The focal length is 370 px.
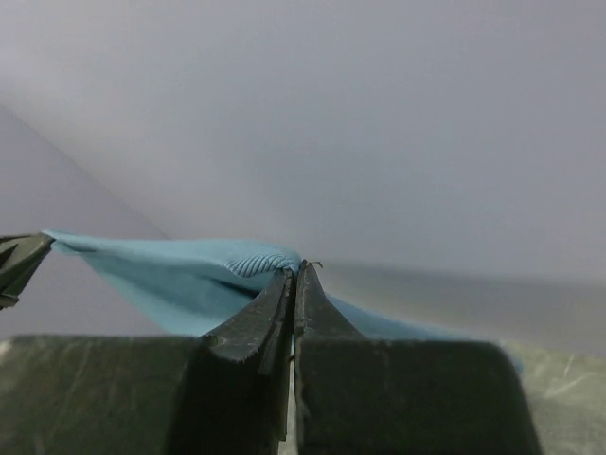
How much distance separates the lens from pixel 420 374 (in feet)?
0.105

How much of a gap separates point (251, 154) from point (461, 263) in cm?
26.7

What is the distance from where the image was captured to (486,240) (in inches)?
14.41

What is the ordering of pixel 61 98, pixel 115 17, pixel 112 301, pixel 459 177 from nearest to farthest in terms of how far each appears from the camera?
pixel 459 177 < pixel 115 17 < pixel 61 98 < pixel 112 301

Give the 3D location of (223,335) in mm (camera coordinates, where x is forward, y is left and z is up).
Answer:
(79, 18, -23)

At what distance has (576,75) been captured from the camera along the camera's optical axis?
0.212m

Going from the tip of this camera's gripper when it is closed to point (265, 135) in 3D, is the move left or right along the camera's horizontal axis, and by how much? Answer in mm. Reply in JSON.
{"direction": "left", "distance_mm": 41}

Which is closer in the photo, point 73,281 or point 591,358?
point 591,358

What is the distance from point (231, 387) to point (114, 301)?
2.743ft

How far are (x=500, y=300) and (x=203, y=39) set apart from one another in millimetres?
427

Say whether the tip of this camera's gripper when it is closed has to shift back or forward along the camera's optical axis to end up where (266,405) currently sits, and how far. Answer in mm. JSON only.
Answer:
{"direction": "back", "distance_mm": 88}

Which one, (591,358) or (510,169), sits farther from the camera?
(591,358)

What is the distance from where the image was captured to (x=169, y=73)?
370 mm

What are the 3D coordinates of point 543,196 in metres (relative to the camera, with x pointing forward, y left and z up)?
(0.291, -0.184, 0.023)

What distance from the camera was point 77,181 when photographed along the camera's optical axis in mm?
721

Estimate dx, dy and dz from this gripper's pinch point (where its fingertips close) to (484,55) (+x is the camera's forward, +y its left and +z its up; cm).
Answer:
(7.5, -11.1, 12.2)

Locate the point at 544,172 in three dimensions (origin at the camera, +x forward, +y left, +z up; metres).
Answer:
(0.273, -0.173, 0.040)

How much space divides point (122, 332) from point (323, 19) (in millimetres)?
758

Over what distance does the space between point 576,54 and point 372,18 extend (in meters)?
0.119

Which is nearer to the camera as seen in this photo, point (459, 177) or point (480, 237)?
point (459, 177)

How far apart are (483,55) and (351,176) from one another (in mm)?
172

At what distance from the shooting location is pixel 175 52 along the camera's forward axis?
342mm

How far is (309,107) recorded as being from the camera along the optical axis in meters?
0.323

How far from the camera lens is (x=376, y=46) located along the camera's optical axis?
0.250 meters

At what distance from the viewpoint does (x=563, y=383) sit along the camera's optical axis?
1.475ft

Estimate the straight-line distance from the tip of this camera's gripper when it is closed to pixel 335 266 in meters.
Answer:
0.425

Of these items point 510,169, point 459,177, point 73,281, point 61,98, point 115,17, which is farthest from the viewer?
point 73,281
